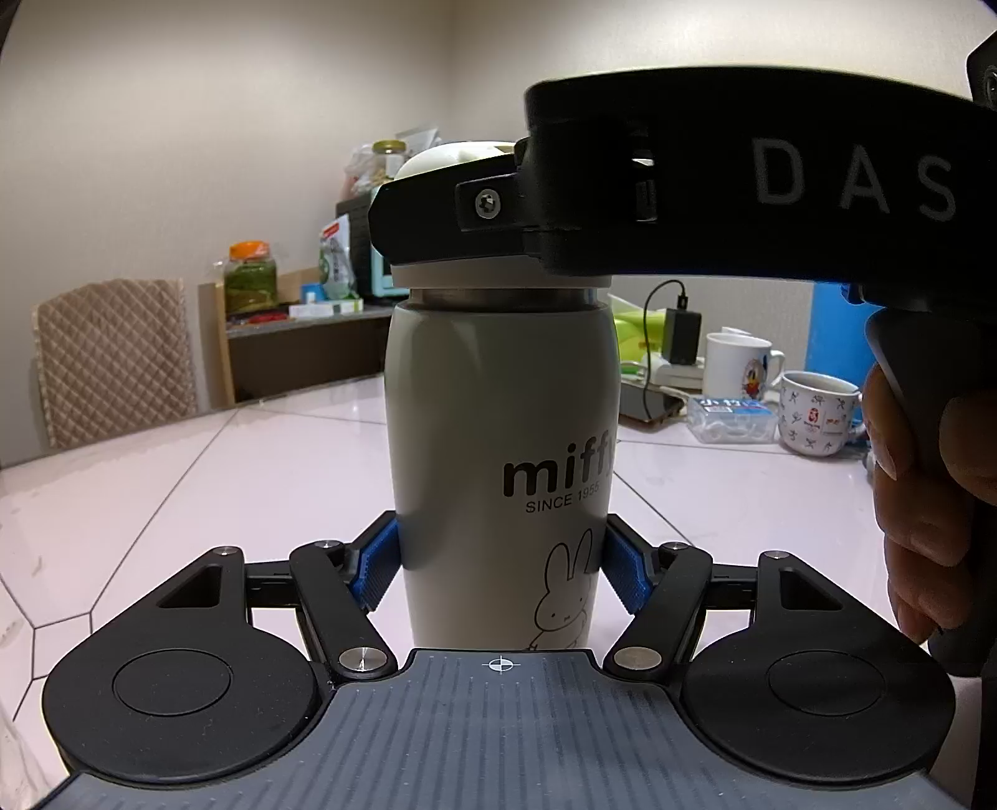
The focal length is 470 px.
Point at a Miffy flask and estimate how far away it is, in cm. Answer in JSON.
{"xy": [499, 437], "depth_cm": 10.3}
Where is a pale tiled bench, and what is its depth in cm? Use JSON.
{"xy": [219, 474], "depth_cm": 35.1}
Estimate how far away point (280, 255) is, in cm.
119.6
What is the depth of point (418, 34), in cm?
125.1
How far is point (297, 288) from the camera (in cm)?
124.0
